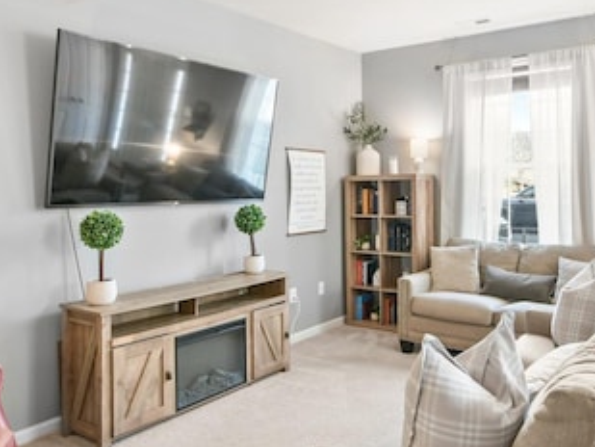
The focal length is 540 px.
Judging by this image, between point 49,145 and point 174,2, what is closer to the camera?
point 49,145

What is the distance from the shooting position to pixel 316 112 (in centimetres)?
495

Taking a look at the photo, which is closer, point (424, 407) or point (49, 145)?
point (424, 407)

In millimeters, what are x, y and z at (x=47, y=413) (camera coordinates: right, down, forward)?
(-1365, 1041, 3292)

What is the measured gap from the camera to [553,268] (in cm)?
404

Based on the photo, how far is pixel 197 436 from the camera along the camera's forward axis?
3133 millimetres

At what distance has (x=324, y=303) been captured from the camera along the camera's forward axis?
512 centimetres

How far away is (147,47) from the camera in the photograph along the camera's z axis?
362 centimetres

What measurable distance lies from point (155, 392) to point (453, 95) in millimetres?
3463

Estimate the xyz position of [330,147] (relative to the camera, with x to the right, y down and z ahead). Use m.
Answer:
(0.34, -0.74, 5.10)

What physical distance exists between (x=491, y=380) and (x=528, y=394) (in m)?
0.16

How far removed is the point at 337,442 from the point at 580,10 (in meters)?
3.59

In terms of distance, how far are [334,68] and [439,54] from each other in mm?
1025

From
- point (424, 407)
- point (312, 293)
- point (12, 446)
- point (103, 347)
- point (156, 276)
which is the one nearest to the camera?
point (424, 407)

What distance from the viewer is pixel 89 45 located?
3.12 metres

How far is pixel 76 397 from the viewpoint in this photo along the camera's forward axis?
10.5 ft

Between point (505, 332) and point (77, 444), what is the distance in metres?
2.50

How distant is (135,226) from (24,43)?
1.22 meters

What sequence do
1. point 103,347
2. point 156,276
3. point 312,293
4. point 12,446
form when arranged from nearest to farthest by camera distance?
point 12,446
point 103,347
point 156,276
point 312,293

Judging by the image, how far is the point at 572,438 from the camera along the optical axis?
1.15m

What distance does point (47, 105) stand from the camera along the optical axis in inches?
125

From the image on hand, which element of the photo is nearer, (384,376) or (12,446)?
(12,446)

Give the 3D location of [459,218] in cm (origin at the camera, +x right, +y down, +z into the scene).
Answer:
(150, -5, 482)
